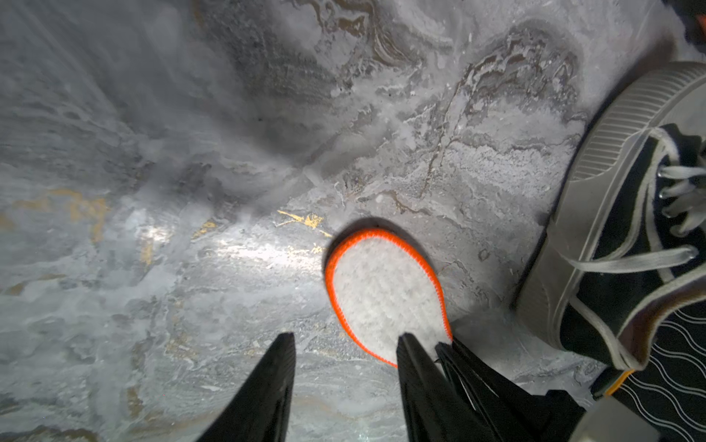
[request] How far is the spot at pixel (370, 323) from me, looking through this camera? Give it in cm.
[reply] 18.3 cm
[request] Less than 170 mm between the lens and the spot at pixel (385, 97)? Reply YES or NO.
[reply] YES
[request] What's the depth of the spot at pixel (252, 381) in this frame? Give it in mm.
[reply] 70 mm
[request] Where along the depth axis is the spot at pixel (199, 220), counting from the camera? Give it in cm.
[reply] 12.2 cm
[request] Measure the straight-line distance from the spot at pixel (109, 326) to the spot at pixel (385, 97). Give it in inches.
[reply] 7.1 in
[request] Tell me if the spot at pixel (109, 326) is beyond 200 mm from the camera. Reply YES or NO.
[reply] NO
